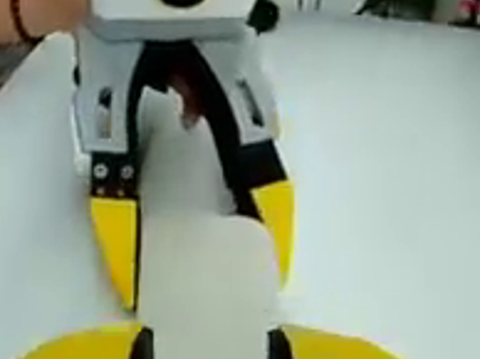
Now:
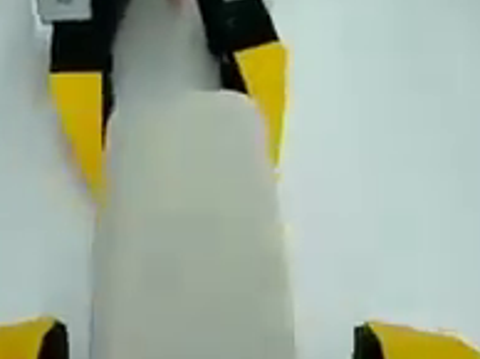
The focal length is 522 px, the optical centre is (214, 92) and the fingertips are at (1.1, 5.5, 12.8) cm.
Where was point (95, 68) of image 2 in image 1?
[129, 197]
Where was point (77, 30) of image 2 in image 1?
[115, 162]
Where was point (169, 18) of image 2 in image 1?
[188, 157]
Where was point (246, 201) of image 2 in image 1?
[259, 315]
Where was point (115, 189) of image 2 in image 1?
[142, 300]
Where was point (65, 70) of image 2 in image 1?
[104, 196]
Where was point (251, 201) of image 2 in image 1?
[264, 315]
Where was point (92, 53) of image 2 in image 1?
[127, 183]
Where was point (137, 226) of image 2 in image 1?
[163, 333]
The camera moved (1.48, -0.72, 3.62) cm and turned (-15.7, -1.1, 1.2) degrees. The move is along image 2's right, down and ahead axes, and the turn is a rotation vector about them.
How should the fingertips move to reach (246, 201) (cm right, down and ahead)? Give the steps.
Match in image 1: (259, 315)
Lens distortion: too large to triangulate
Depth by eye ≈ 15.1 cm
Right of the camera = (x - centre x) · depth / focal length = (246 - 214) · 15.1 / 522 = 0.9 cm
Down from the camera = (y - centre y) · depth / focal length = (201 - 92) · 15.1 / 522 = 3.2 cm
Offset = (right, down, depth) - fingertips = (0.9, 3.2, 15.1) - (1.1, 5.5, 12.8) = (-0.2, -2.3, 2.3) cm
If I closed now, would that point be between the fingertips? no
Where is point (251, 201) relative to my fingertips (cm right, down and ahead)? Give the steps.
Match in image 1: (264, 315)
Lens distortion: too large to triangulate
Depth by eye ≈ 15.2 cm
Right of the camera = (x - centre x) · depth / focal length = (251 - 214) · 15.2 / 522 = 1.1 cm
Down from the camera = (y - centre y) · depth / focal length = (201 - 92) · 15.2 / 522 = 3.2 cm
Offset = (right, down, depth) - fingertips = (1.1, 3.2, 15.2) - (1.1, 5.5, 12.8) = (0.0, -2.3, 2.4) cm
If I closed now, would that point be between the fingertips? no
